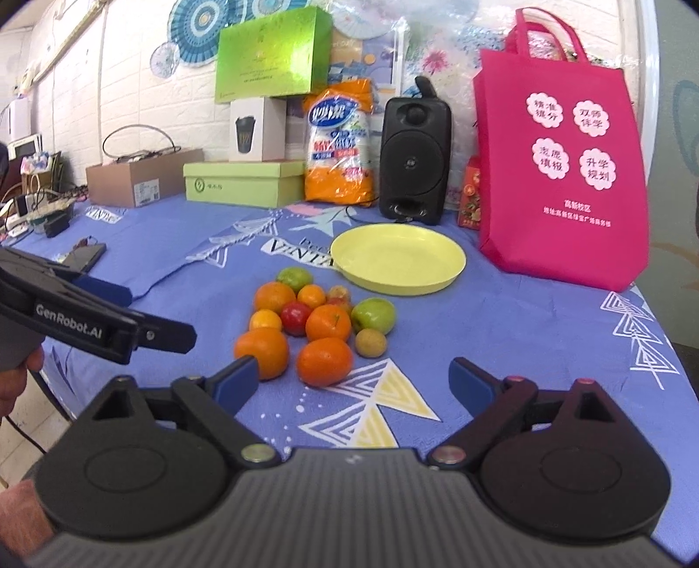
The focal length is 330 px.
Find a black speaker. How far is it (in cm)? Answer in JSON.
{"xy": [416, 136], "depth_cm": 52.0}
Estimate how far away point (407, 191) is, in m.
0.564
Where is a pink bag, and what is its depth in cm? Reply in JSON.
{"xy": [564, 204], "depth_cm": 40.9}
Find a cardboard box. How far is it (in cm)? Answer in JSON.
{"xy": [278, 54], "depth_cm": 56.1}
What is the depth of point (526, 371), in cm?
25.5
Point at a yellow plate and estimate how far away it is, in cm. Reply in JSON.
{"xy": [394, 259], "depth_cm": 45.5}
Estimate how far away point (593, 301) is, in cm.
36.3
